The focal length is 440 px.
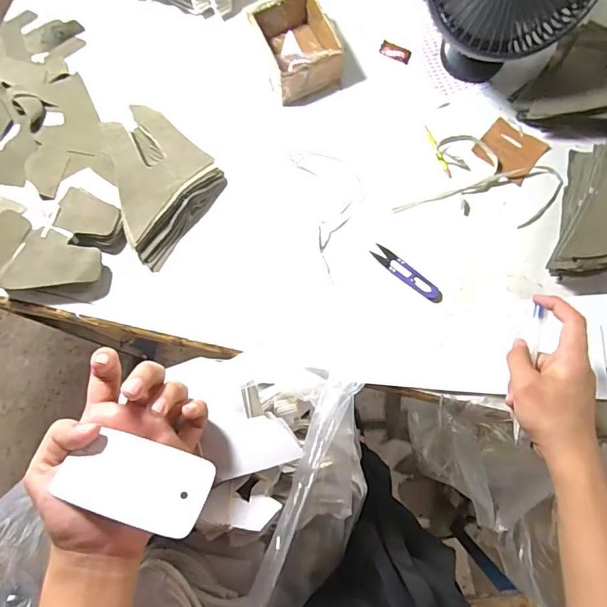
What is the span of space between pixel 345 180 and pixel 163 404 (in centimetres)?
41.8

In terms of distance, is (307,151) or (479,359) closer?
(479,359)

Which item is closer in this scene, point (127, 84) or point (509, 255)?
point (509, 255)

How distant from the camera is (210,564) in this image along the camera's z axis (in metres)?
0.396

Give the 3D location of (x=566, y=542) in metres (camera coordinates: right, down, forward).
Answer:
(0.215, 0.196, 0.358)

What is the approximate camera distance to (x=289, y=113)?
2.125 ft

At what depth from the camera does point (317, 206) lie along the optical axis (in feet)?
1.970

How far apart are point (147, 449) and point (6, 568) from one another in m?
0.175

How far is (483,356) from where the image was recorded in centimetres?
52.3

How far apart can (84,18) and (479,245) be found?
0.689m

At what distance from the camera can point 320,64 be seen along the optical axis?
0.599 meters

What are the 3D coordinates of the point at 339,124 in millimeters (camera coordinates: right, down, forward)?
(53, -264, 642)

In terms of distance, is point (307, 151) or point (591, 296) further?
point (307, 151)

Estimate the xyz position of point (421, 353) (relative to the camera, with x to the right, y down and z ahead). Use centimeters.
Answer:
(14.9, 6.3, 55.1)

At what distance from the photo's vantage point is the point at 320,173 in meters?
0.619

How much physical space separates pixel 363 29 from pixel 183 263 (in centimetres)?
45.9

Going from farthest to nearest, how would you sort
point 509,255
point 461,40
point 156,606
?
point 509,255 > point 461,40 > point 156,606

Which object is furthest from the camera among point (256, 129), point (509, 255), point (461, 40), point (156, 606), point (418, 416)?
point (418, 416)

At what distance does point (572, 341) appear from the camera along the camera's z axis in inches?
15.65

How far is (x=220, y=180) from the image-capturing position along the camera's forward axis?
1.954 ft

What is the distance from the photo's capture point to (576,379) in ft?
1.243

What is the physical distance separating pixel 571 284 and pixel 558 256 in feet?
0.192

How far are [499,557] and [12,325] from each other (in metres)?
1.651
